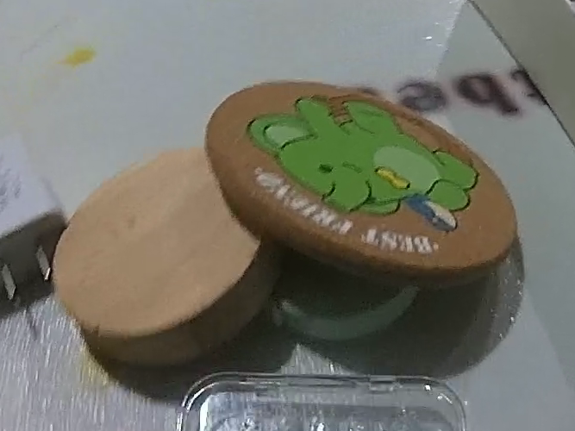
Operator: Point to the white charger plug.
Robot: column 0, row 209
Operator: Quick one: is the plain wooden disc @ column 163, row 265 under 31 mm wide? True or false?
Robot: false
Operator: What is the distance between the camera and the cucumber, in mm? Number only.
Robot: not in view
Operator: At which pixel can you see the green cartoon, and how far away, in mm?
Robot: column 362, row 187, 174 mm
